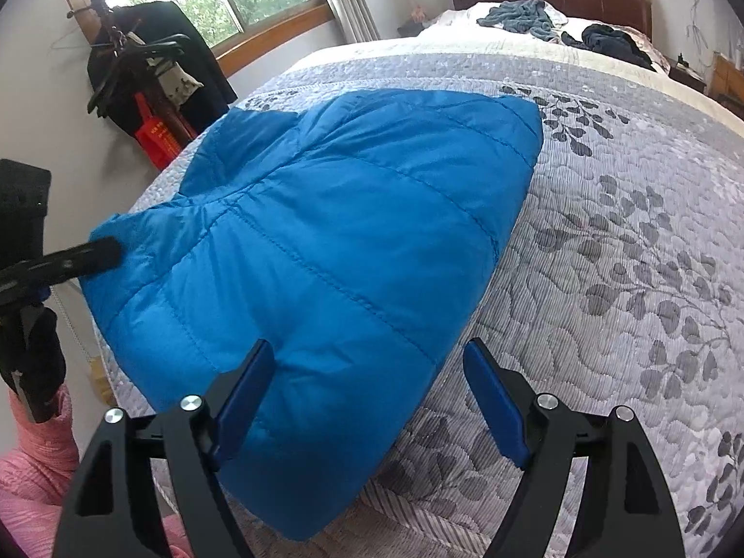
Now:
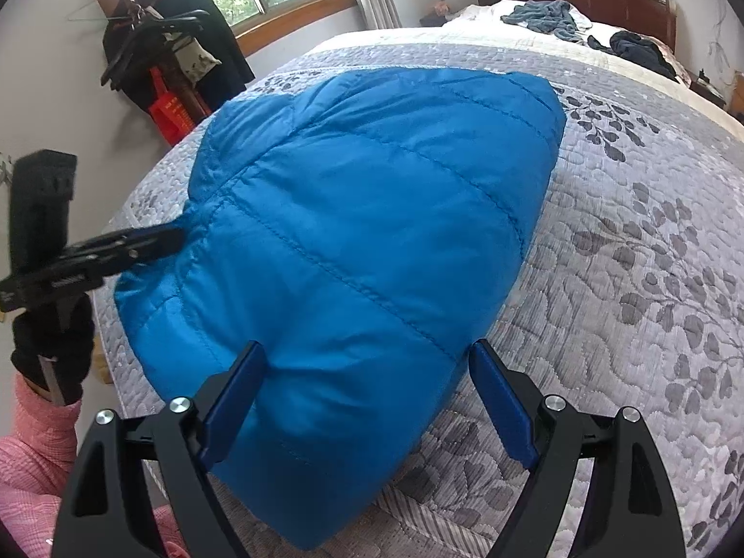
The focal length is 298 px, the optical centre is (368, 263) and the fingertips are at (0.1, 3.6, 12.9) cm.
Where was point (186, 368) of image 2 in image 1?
[176, 371]
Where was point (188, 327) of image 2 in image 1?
[180, 332]
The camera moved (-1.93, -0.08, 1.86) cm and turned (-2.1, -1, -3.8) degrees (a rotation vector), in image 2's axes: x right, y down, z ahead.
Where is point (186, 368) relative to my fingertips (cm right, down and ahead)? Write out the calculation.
Same point in image 1: (176, 371)
Lens distortion: too large to triangulate
Estimated depth ≈ 12.8 cm
Right of the camera ≈ -9.6 cm
Down from the camera ≈ 5.5 cm
Offset = (right, down, depth) - fingertips = (-9.6, 5.5, 12.8) - (0.1, 3.6, 12.9) = (-9.7, 1.9, -0.1) cm
Would closing now pinch that exact spot? no
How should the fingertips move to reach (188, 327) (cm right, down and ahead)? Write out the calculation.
Same point in image 1: (180, 332)
Lens distortion: too large to triangulate
Estimated depth ≈ 14.0 cm
Right of the camera ≈ -9.9 cm
Down from the camera ≈ 3.6 cm
Offset = (right, down, depth) - fingertips = (-9.9, 3.6, 14.0) - (0.1, 3.6, 12.9) = (-10.0, 0.0, 1.1) cm
Would closing now pinch that exact spot? no
